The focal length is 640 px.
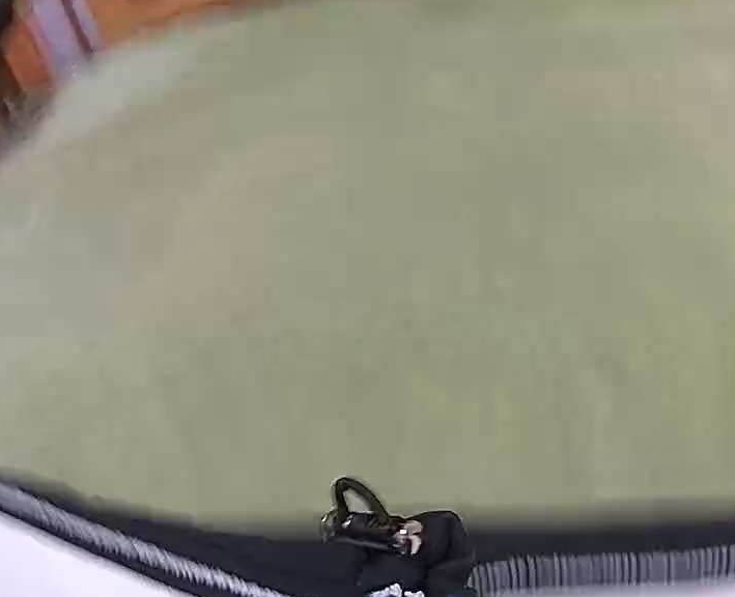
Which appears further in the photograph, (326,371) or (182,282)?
(182,282)

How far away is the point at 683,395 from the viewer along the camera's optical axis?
0.680ft

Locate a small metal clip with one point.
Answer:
(356,513)

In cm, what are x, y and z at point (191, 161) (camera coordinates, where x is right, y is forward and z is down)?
(-14.4, 51.3, -11.8)

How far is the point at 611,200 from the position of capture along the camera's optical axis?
315mm

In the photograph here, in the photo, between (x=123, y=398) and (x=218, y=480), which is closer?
(x=218, y=480)

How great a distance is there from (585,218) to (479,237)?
0.177 feet

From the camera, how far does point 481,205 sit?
33.7 cm

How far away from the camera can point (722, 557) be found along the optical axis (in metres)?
0.127

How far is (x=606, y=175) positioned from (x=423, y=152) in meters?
0.120

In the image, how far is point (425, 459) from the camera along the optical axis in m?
0.215

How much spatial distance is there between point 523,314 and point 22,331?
317mm

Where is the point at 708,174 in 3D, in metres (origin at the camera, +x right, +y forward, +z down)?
(0.184, 0.317, -0.077)

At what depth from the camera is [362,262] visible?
322 millimetres

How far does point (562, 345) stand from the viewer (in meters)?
0.241

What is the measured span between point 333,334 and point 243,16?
77.1cm

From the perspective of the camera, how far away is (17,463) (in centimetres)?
28.1

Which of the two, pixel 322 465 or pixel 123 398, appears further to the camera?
pixel 123 398
